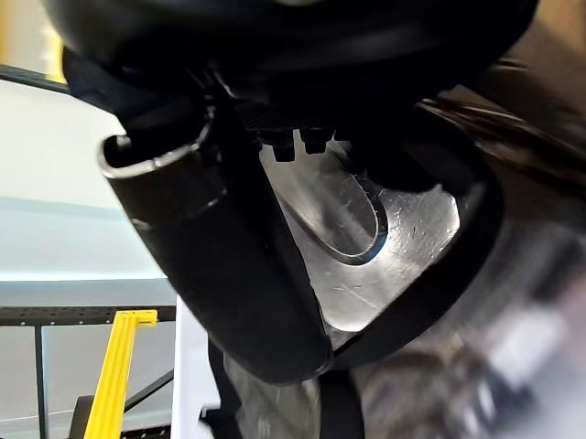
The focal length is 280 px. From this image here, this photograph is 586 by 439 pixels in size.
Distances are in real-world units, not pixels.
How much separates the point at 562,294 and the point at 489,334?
3.4cm

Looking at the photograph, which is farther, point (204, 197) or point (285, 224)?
point (285, 224)

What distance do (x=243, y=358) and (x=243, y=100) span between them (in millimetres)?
69

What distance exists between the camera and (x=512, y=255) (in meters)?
0.123

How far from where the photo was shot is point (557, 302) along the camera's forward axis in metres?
0.109

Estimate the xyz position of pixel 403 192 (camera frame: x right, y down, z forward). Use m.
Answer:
(0.051, -0.016, 0.126)

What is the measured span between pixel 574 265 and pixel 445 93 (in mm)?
84

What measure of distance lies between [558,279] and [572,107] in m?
0.066

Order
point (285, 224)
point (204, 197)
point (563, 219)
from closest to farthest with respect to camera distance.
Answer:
1. point (204, 197)
2. point (285, 224)
3. point (563, 219)

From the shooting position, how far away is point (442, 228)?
11.8 centimetres

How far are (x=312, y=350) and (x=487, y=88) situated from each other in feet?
0.366

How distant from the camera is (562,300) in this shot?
0.108 m

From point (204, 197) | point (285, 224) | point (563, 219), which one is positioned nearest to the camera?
point (204, 197)

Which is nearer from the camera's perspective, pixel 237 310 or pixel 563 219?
pixel 237 310

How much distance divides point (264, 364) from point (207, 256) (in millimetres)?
43

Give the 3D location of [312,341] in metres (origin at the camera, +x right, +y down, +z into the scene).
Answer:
(0.007, 0.035, 0.084)

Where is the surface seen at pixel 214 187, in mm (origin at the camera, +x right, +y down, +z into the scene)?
(-15, -8, 53)

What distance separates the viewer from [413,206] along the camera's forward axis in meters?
0.123

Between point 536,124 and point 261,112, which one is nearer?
point 261,112

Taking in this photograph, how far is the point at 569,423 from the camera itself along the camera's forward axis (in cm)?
10.1

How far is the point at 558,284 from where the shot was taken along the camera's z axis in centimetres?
11.0

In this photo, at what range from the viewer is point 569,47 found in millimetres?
82

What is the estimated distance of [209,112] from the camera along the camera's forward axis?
0.053 m
